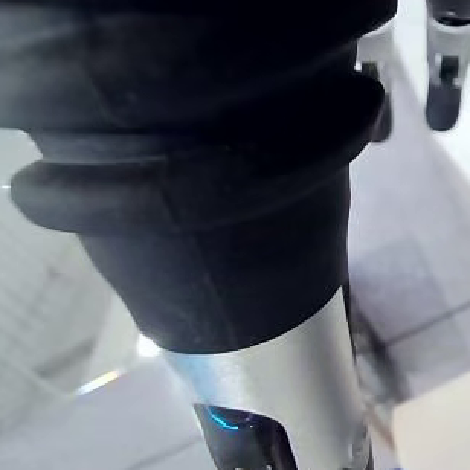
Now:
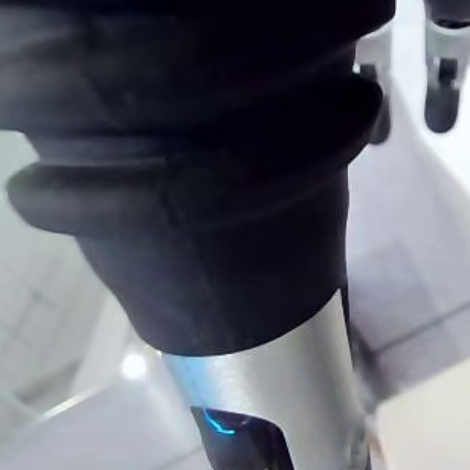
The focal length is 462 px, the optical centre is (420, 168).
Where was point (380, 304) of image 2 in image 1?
[391, 297]
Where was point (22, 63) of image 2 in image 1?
on the gripper
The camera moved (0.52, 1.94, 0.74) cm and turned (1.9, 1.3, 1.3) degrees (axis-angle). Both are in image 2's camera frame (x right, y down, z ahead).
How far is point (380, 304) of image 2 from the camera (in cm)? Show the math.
Match in image 1: (391, 297)
Lens distortion: small
Without the rotation = (391, 297) rotated by (-1.9, -1.3, -1.3) degrees = (383, 315)
Parallax in y = 315 - 304 = 11 px
Pixels from centre = 315 - 168 = 147 px
Depth = (focal length * move down - pixels from centre * move ahead) / parallax = (462 * 1.94 - 147 * 0.74) / 11 = (896.28 - 108.78) / 11 = 787.5 / 11 = 71.6 cm
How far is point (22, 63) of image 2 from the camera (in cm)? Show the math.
Match in image 1: it moves with the camera, so can't triangulate
Depth ≈ 4.2 cm
